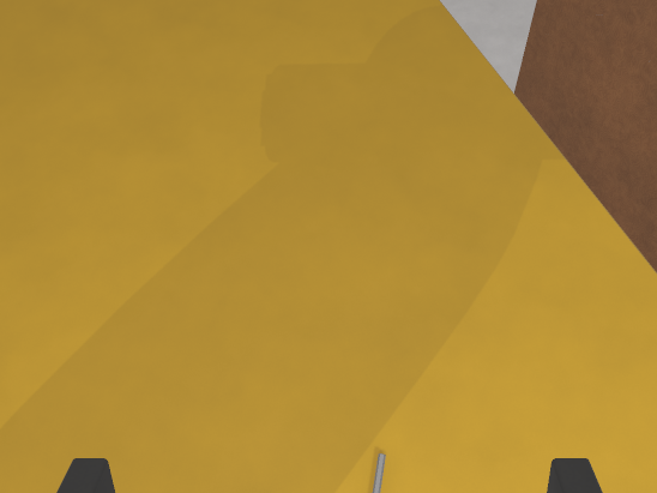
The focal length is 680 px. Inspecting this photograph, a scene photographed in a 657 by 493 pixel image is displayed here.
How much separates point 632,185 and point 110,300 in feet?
2.39

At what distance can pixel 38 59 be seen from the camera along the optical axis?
0.56m

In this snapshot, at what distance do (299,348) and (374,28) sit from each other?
28.2 cm

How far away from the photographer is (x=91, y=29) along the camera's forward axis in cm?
57.9

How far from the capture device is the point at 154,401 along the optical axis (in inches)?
16.18

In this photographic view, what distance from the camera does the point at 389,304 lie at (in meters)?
0.43

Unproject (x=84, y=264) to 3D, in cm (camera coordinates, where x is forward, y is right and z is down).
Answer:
(46.3, -16.5, 1.2)

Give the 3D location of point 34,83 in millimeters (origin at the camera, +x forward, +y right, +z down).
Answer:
(552, -237, -131)

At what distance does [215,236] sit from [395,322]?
0.448ft

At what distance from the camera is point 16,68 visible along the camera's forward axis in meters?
0.56

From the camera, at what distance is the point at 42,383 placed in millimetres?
421

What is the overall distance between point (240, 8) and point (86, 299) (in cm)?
28.2

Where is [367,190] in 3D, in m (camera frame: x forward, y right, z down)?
(0.478, 0.027, -0.039)

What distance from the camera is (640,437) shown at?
382 mm

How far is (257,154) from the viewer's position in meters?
0.50

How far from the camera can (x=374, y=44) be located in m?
0.55

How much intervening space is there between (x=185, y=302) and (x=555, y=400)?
0.772ft

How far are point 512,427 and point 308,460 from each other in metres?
0.12
